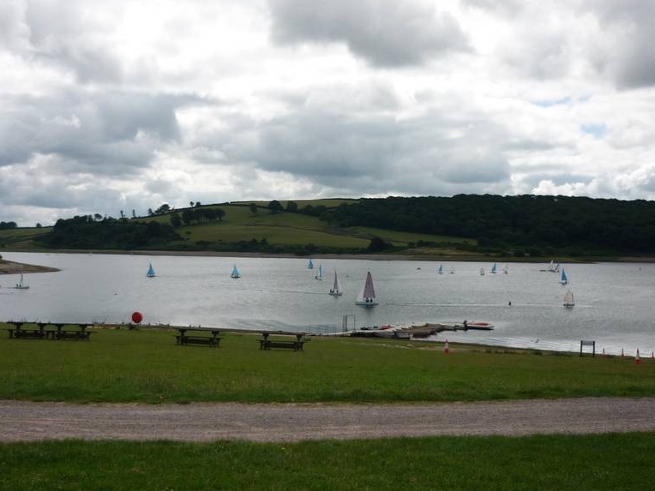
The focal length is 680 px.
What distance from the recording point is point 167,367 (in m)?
19.9

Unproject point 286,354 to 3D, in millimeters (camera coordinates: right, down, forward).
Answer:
(-1684, 4500, 27804)

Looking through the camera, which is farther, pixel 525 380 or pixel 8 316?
pixel 8 316

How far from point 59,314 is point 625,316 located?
63210mm

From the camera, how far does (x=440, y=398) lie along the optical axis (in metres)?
16.0

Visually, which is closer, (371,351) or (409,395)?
(409,395)

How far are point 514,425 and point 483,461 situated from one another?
3.42m

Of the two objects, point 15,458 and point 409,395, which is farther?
point 409,395

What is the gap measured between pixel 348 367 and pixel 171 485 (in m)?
14.2

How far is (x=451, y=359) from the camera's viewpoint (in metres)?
29.2

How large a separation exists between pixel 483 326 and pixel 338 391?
53.0 metres

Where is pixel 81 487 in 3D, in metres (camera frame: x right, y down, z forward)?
(-3.07, 3.02, 8.30)

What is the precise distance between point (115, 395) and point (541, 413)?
9.20m

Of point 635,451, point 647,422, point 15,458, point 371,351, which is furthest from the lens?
point 371,351

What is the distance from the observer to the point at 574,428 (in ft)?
42.5

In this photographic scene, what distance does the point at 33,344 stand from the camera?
1047 inches

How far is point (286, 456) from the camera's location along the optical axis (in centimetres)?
996

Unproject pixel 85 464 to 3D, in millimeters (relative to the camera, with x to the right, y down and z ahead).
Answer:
(-3356, 3036, 9220)

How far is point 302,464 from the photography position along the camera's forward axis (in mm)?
9580

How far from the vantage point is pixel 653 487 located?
915 cm

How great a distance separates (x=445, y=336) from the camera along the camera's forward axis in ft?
194

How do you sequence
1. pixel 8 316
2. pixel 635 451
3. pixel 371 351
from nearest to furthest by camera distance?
1. pixel 635 451
2. pixel 371 351
3. pixel 8 316

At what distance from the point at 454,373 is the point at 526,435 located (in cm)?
934
